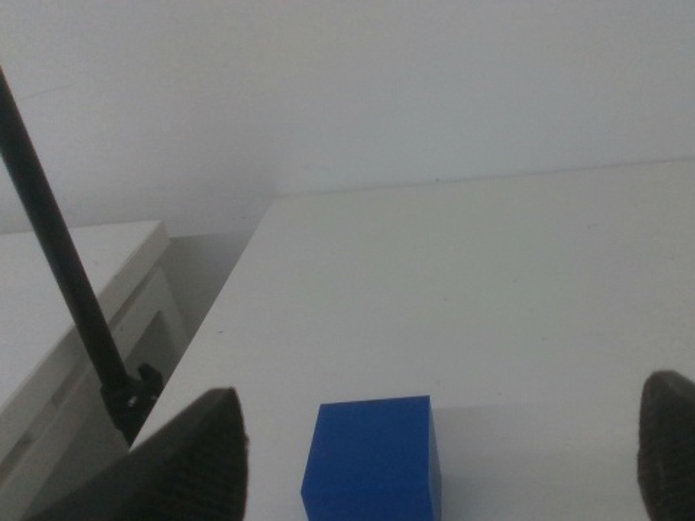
| the thin dark rod seen at (x=49, y=230) distance (gripper tips) | 41 centimetres. |
| the blue cube seen at (x=371, y=456) vert. offset from the gripper axis, wrist cam | 10 centimetres down. |
| TCP to the blue cube seen at (x=371, y=456) along tool axis | 12 centimetres. |
